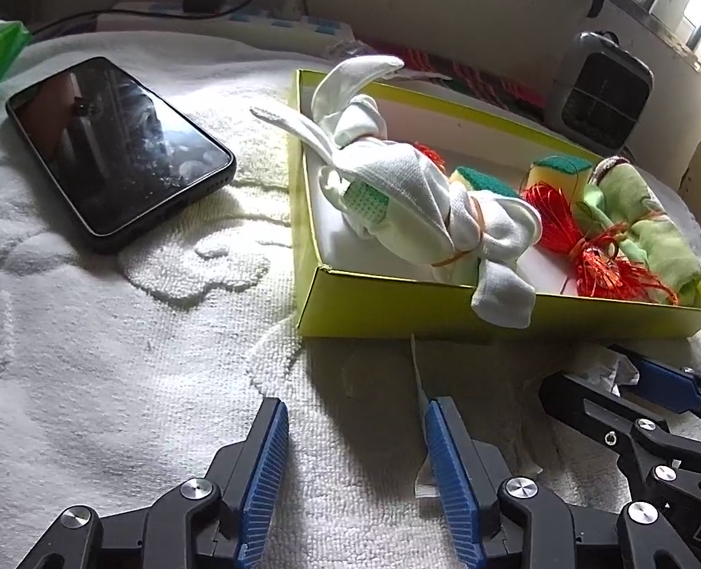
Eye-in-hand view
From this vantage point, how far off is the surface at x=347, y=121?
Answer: 17.7 centimetres
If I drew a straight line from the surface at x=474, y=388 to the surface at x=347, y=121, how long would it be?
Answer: 12.5 centimetres
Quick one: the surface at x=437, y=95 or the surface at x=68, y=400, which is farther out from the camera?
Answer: The surface at x=437, y=95
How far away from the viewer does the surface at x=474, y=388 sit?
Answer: 15.2 centimetres
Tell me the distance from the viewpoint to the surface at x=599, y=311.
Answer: 15.7 centimetres
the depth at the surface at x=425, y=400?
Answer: 13.7 centimetres
